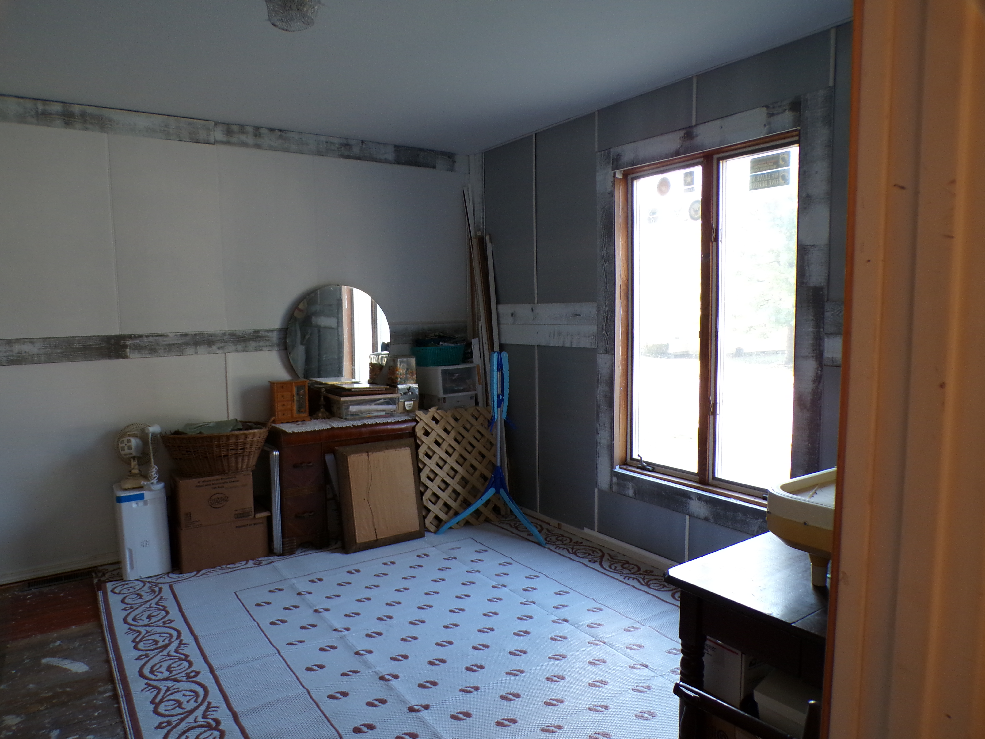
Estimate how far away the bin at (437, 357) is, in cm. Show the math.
Endpoints: (412, 353), (464, 350)
True size: about 36.0 cm
Size in the image = sqrt((464 - 412)^2 + (353 - 350)^2) = 52 px
Focal length: about 680 px
Distance from the camera = focal length * true size / size in the image = 680 * 36.0 / 52 = 470.8 cm
